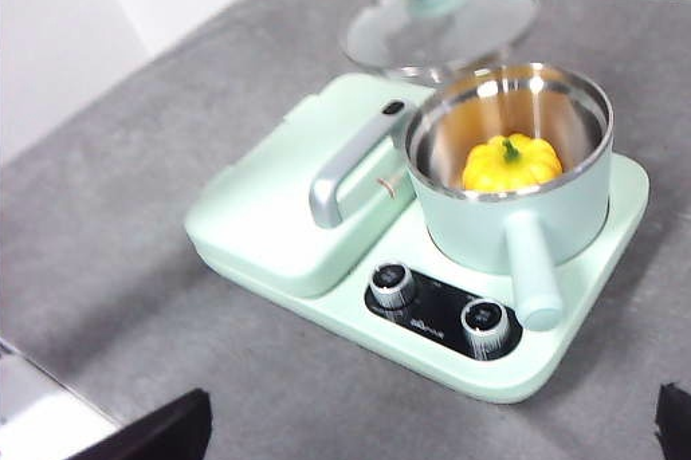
Query: Gripper pointing at the yellow pumpkin near <510, 164> with under 4 centimeters of offset from its axis?
Result: No.
Query: Gripper pointing at the open steamer near <530, 211> with under 4.6 centimeters of offset from its axis?
Result: No.
Query: The yellow pumpkin near <510, 164> — how far ahead of the fingertips along the approach axis in cm?
Result: 36.7 centimeters.
